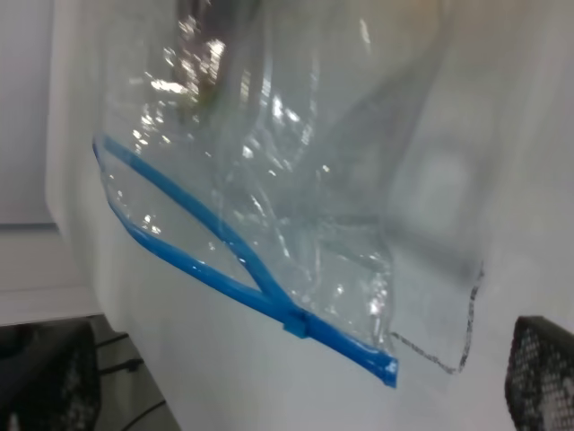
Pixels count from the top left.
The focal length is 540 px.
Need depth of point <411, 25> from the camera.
about 8.5in
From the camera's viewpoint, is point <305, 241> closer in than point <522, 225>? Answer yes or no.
no
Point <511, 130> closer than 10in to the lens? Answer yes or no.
yes
